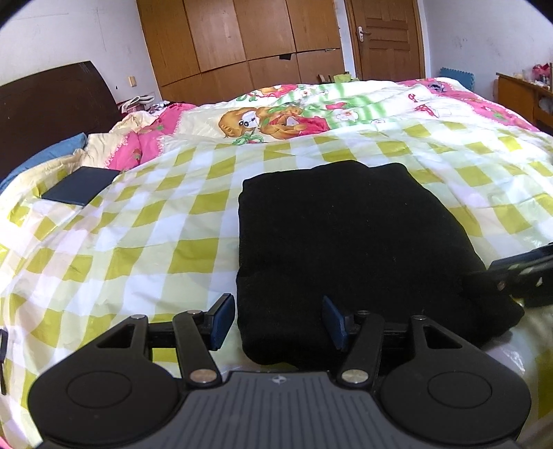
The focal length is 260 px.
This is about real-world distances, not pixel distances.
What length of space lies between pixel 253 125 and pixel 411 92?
1.920ft

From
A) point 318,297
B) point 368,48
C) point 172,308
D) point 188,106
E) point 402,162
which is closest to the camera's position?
point 318,297

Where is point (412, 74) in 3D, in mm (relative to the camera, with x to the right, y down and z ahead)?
(1537, -1899, 2220)

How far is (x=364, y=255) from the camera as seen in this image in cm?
17.4

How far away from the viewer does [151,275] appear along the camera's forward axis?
0.885 feet

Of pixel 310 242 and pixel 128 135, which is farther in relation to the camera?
pixel 128 135

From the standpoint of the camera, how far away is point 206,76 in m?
1.82

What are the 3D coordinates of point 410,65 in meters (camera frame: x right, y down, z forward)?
(1.496, -1.983, 2.148)

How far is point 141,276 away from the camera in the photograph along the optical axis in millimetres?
271

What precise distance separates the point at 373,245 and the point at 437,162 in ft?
1.01

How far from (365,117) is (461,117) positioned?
30.4 centimetres

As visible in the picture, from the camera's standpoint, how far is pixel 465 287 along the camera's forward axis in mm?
144

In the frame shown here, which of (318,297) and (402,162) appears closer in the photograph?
(318,297)

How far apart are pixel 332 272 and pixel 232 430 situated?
0.13 metres

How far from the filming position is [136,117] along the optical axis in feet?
3.31

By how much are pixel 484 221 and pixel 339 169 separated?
0.684ft

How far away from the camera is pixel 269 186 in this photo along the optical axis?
0.772ft

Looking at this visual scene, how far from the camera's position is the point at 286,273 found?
0.550 ft

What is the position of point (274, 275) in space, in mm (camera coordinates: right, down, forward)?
(-3, 24, 168)

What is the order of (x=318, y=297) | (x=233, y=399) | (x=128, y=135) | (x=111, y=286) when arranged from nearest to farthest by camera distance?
(x=233, y=399), (x=318, y=297), (x=111, y=286), (x=128, y=135)

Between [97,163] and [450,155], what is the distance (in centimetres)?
94.5

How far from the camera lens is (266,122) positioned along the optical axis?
2.183 ft

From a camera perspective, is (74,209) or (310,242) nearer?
(310,242)
